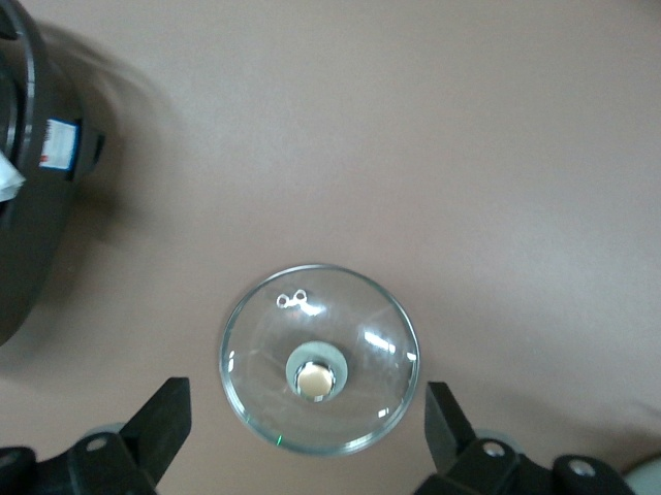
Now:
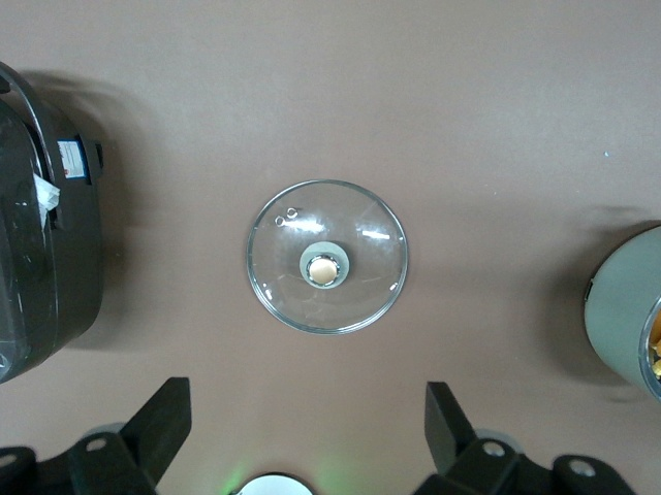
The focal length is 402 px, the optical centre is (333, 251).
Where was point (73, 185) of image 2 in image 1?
[47, 177]
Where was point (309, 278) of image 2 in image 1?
[295, 386]
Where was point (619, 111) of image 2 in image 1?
out of view
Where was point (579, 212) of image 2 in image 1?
[619, 403]
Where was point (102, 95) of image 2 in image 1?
[131, 84]
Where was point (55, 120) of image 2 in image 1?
[59, 93]
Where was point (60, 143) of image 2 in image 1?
[52, 123]
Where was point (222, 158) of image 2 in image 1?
[242, 203]
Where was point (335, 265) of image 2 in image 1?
[331, 376]
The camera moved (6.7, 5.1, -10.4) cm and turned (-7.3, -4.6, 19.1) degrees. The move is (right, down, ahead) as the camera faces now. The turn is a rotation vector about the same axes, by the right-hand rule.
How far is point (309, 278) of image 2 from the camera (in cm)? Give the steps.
Same point in image 1: (295, 386)
Lens distortion: small
With the camera's turn undone = (295, 386) rotated by (7.3, 4.6, -19.1) degrees = (364, 331)
Shift in x = 364 - 309 = 55 px
Pixels from centre = 364 - 333 = 31 px
Depth = (focal length * move right - pixels from centre * move ahead) / shift = (402 * 6.7 - 31 * (-10.4)) / 55 = (2693.4 - (-322.4)) / 55 = 3015.8 / 55 = 54.8 cm
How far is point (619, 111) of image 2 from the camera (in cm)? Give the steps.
Same point in image 1: out of view, so can't triangulate
Estimated depth ≈ 54.3 cm
